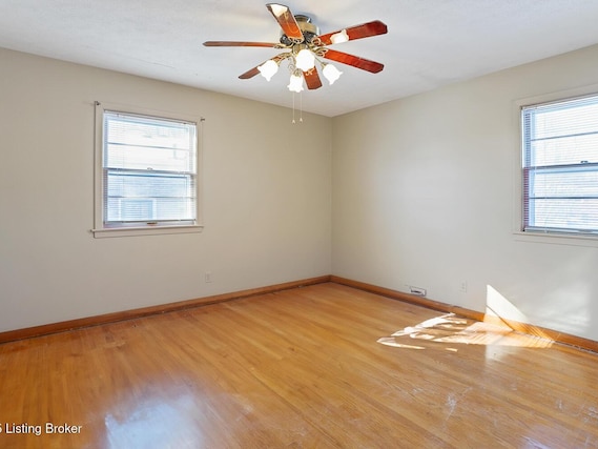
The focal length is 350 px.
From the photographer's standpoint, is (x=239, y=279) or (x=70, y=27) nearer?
(x=70, y=27)

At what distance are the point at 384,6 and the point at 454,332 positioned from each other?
2.91m

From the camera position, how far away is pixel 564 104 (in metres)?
3.15

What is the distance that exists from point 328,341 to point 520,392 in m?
1.50

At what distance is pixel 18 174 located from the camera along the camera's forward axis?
3.16 metres

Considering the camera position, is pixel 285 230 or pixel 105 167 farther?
pixel 285 230

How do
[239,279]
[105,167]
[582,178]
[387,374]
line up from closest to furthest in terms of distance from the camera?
[387,374] → [582,178] → [105,167] → [239,279]

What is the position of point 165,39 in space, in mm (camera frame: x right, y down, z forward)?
(-1102, -1526, 2883)

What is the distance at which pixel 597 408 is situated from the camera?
216 centimetres

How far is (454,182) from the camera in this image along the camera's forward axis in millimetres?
4015

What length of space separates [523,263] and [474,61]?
6.59 feet

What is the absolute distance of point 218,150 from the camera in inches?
172

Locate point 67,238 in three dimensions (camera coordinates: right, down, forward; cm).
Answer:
(-226, 13, 341)

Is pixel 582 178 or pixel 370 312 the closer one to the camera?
pixel 582 178

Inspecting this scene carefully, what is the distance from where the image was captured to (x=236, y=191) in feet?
15.0

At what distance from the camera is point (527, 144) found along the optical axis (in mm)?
3398

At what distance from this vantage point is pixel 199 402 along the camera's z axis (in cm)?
223

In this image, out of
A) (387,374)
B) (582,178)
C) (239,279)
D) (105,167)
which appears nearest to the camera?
(387,374)

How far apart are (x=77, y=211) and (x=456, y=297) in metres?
4.16

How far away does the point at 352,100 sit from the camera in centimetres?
457

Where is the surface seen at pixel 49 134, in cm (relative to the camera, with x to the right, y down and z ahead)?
(-235, -85, 329)

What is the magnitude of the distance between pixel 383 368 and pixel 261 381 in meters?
0.93

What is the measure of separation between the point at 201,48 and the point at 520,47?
109 inches
